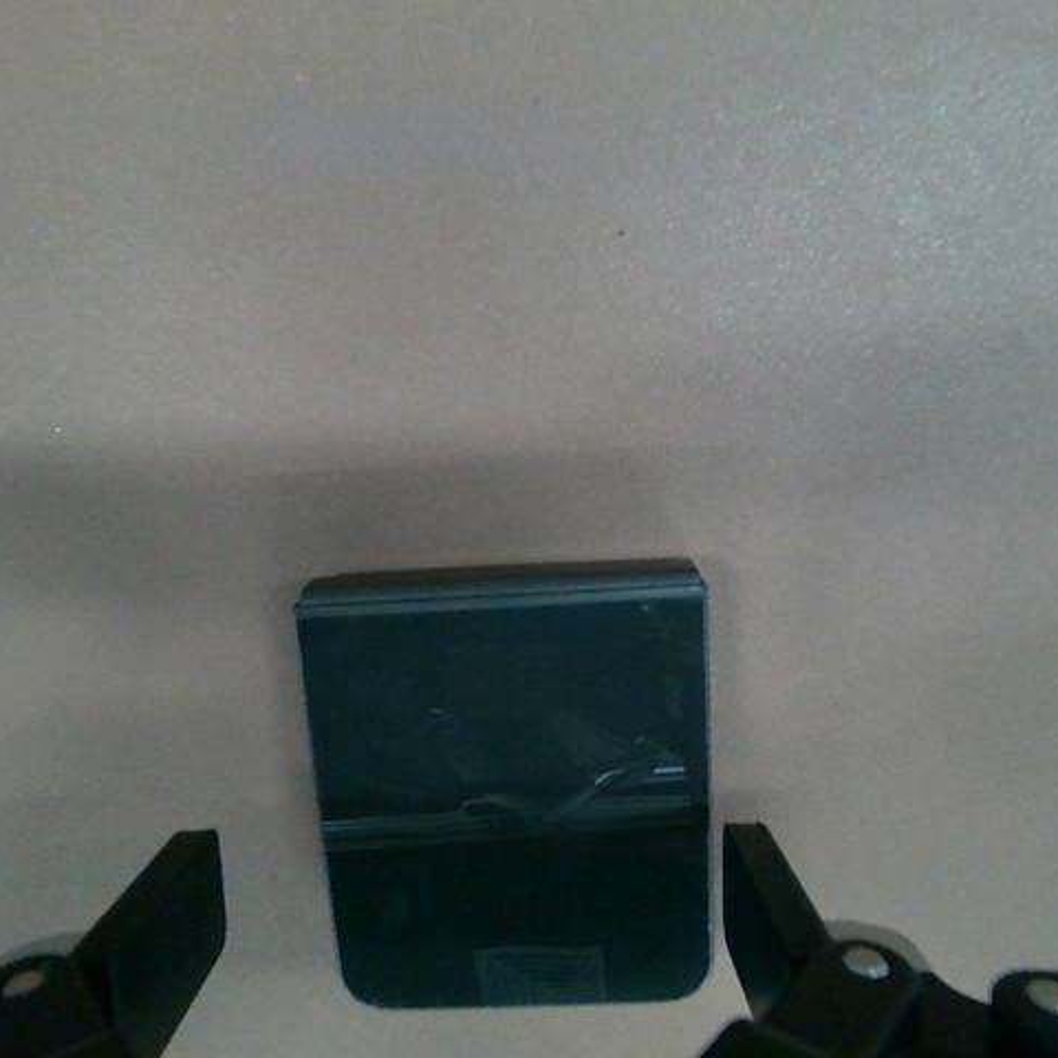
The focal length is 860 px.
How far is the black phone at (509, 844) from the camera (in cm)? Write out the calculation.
Physical span ≈ 8.1 cm
Edges: (499, 568), (515, 1006)
Apparent span = √((515 − 499)² + (1006 − 568)²) = 438 px
Distance from the camera = focal length × physical span ÷ apparent span = 860 × 8.1 ÷ 438 = 15.9 cm
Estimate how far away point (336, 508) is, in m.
0.156
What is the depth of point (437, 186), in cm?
14.5
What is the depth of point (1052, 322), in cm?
14.6
